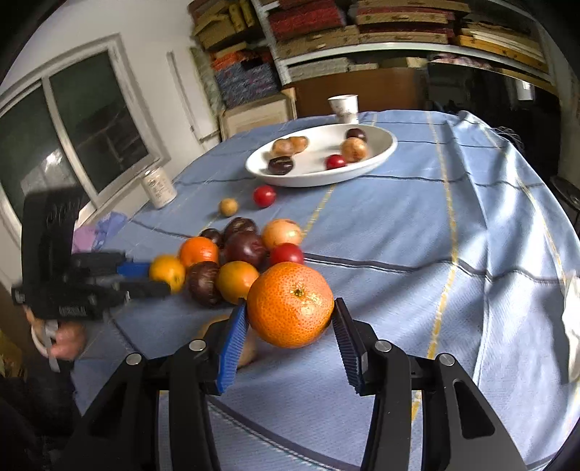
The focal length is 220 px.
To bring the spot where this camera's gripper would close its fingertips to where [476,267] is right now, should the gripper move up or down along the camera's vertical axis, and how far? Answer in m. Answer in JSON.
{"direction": "up", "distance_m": 0.019}

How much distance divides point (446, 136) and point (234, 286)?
49.3cm

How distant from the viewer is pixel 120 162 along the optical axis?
108.3cm

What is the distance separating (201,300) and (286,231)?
10.3 cm

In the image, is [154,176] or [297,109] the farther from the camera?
[297,109]

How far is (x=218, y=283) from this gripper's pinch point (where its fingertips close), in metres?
0.081

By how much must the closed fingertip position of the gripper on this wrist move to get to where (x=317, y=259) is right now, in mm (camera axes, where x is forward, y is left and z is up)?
(81, -23, 24)

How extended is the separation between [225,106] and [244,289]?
1.936m

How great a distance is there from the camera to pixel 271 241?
0.216 meters

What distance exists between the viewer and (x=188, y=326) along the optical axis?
17.9 centimetres

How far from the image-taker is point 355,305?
0.162 m

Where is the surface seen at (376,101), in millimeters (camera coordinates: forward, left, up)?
(1059, -508, 868)

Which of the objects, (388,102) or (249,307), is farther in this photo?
(388,102)

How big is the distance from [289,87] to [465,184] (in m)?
1.431

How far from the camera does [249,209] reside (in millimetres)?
315

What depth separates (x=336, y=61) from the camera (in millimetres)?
1018

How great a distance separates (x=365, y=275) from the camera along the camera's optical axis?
0.181 metres

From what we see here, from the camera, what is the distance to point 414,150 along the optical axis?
13.04 inches

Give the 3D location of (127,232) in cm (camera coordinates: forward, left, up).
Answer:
(41.8, 38.2, 3.5)

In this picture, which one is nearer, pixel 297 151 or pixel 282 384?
pixel 282 384

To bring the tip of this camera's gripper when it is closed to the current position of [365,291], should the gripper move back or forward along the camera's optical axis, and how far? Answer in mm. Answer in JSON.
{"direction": "forward", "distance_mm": 40}

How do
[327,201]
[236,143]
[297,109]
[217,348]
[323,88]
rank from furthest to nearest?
[297,109] > [323,88] > [236,143] > [327,201] > [217,348]

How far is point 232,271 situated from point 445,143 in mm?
443

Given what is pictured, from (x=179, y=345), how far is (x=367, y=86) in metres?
1.455

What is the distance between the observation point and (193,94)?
1.291m

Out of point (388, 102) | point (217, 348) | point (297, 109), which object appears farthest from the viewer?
point (297, 109)

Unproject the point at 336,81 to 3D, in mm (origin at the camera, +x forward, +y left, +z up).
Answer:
(1079, -273, 1022)
